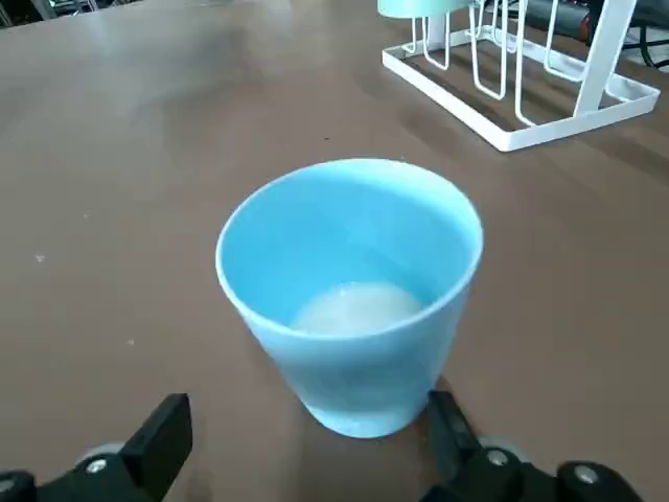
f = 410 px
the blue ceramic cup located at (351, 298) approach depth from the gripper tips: 2.3 centimetres
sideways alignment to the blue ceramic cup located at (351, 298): 1.5 centimetres right
